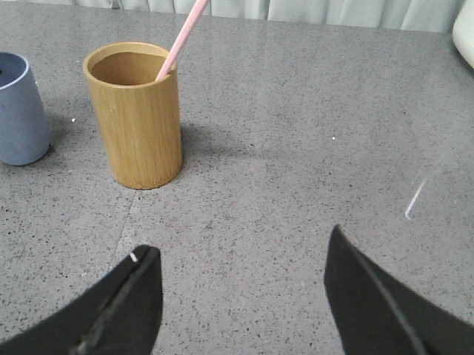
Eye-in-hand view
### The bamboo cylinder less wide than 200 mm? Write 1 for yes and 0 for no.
1

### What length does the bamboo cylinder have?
~150 mm

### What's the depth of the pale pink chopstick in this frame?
~291 mm

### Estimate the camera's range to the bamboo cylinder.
~327 mm

